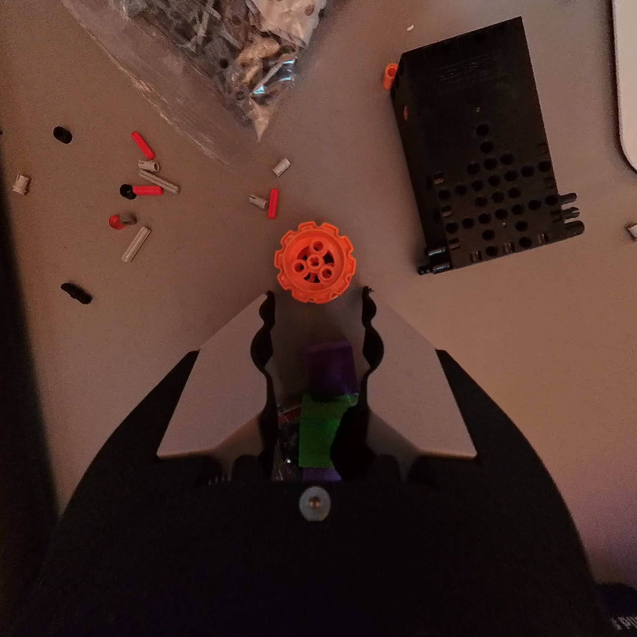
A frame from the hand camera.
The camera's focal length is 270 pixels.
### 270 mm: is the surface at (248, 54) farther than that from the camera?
Nope.

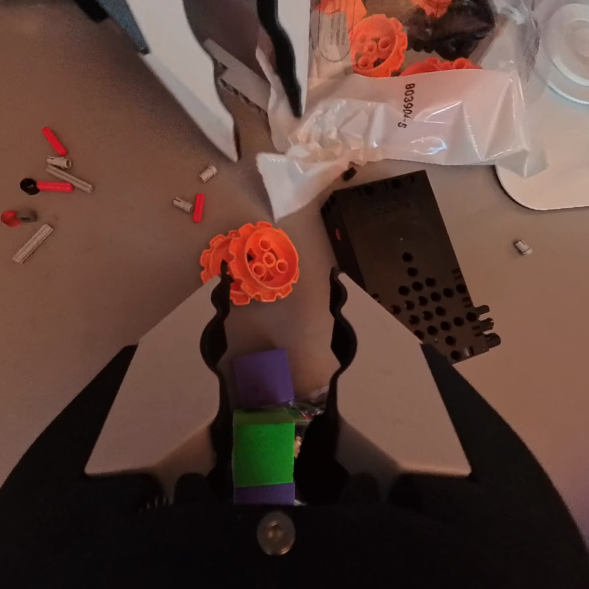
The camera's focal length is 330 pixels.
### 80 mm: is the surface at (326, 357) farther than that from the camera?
Yep.

